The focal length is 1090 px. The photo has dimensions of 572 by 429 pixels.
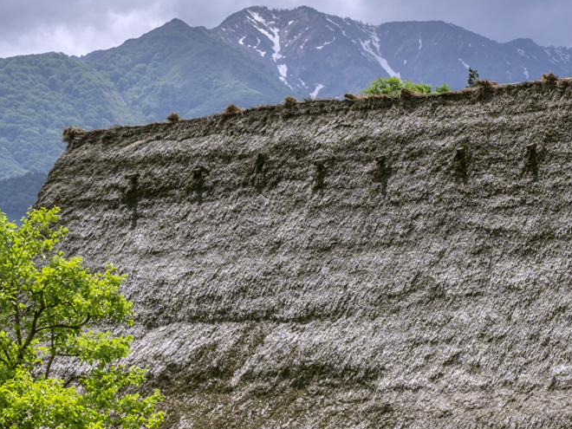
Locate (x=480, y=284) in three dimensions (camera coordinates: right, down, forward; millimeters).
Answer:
(3598, 1291, 19990)

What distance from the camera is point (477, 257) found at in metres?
20.6

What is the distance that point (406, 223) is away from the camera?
22054mm

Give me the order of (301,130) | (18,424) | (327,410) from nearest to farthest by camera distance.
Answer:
(18,424)
(327,410)
(301,130)

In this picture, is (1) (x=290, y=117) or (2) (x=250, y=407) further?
(1) (x=290, y=117)

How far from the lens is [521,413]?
1718cm

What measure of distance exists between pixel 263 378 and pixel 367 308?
2.34 metres

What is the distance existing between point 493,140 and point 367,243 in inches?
134

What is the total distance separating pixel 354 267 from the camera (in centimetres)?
2174

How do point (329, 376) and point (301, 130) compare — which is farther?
point (301, 130)

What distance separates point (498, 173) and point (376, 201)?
2.64 metres

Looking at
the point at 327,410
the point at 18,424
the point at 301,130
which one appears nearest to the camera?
the point at 18,424

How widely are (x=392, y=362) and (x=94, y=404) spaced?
5.60 m

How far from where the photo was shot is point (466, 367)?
18.5m

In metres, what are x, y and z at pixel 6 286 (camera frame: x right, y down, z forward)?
(-4.12, 1.09, 16.78)

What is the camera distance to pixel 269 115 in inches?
1043

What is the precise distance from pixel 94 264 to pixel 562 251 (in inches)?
429

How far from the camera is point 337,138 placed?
80.8 ft

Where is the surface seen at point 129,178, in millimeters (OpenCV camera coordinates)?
(-3702, -826, 26870)

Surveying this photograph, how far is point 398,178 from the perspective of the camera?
22970 millimetres

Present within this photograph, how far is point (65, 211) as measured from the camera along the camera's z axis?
27.2 meters

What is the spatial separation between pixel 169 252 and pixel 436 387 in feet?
27.1
